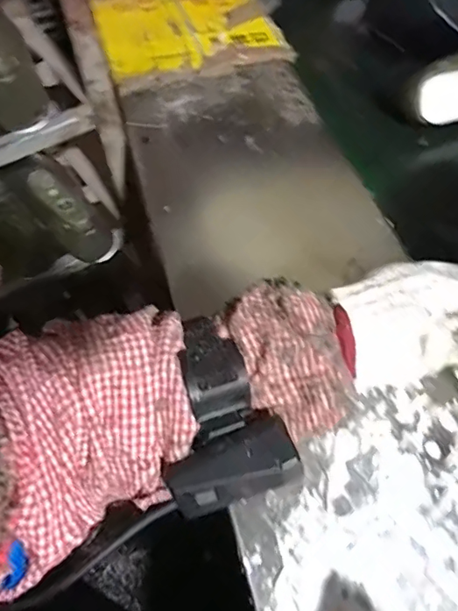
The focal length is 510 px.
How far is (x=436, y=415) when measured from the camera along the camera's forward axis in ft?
1.259

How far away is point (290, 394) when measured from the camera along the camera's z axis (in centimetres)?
30.5

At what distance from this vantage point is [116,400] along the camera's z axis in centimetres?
27.7

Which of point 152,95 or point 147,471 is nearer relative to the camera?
point 147,471

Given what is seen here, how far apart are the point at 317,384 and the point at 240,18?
2.028ft

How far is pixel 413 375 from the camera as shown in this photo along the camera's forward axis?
35.1 centimetres

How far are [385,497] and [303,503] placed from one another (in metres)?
0.057

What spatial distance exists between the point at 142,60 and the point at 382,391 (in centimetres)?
50.4

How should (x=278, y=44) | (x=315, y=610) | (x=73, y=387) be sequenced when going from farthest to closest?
(x=278, y=44) > (x=315, y=610) > (x=73, y=387)

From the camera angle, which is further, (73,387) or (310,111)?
(310,111)

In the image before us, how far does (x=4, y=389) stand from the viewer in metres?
0.270

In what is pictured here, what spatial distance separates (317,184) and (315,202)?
2.2cm

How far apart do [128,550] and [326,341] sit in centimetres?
35.2

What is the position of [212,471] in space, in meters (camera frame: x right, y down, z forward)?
(-0.008, 0.087, 0.278)

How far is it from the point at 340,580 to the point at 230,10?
72.1 centimetres

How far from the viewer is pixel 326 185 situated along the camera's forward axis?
61.4 cm

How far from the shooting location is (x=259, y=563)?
33.6 cm

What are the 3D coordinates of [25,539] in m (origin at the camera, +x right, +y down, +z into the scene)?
(-0.094, 0.109, 0.256)

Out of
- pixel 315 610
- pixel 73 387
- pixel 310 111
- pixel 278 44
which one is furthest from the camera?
pixel 278 44

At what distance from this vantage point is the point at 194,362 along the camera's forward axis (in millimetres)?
298

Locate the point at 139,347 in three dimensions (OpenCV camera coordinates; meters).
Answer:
(-0.048, 0.023, 0.289)

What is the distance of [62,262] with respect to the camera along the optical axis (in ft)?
2.324
